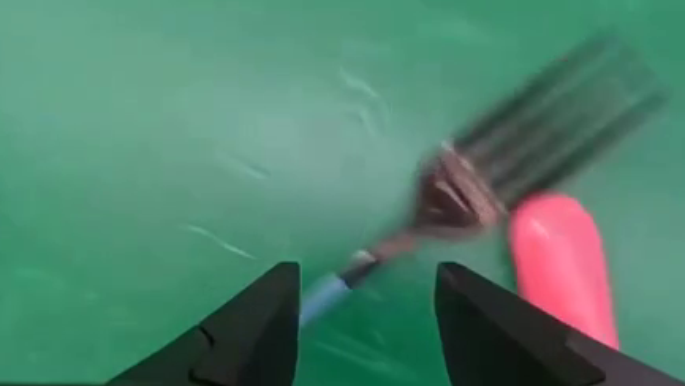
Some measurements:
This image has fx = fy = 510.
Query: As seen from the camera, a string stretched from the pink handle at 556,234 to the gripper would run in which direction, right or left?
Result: left
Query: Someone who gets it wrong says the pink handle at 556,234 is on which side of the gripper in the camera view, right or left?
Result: left
